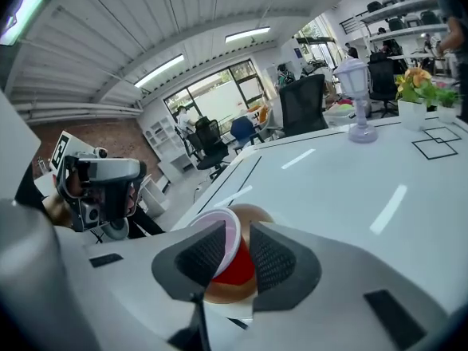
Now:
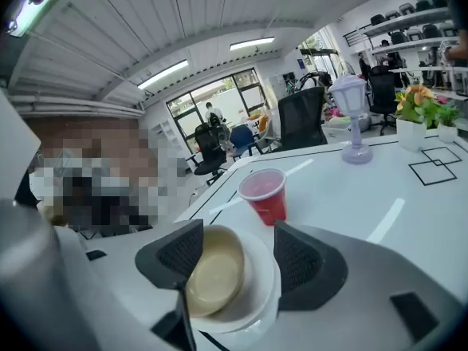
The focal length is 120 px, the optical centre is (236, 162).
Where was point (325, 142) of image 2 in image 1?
[328, 128]
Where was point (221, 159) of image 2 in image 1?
[223, 153]
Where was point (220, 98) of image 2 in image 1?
[217, 92]
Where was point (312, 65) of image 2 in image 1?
[310, 53]
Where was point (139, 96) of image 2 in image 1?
[136, 94]
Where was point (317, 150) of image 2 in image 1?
[323, 133]
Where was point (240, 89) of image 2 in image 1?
[237, 81]
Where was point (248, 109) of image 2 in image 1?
[247, 101]
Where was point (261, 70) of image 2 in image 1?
[257, 61]
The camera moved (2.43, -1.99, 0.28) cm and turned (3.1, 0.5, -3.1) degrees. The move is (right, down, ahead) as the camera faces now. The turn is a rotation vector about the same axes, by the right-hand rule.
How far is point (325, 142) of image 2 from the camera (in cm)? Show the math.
Same point in image 1: (328, 128)
Lens distortion: too large to triangulate
Depth by eye ≈ 99.9 cm
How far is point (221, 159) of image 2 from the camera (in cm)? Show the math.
Same point in image 1: (223, 153)
Lens distortion: small
Without the rotation = (223, 153) rotated by (-3.1, -0.5, 3.1) degrees = (222, 159)
Disparity in x = 222 - 221 = 1 px, too small to triangulate
Depth by eye ≈ 200.2 cm
